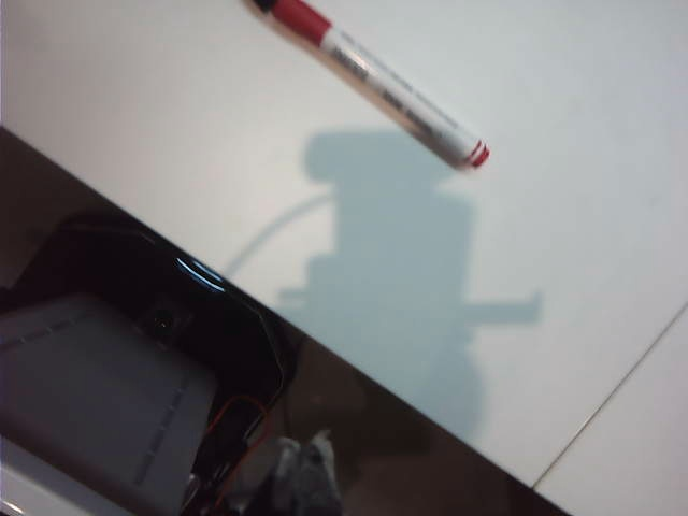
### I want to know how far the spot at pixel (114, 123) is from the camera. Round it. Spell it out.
twenty-seven centimetres

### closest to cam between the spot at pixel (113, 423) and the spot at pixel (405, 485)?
the spot at pixel (113, 423)

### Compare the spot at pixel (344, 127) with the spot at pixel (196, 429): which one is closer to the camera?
the spot at pixel (344, 127)

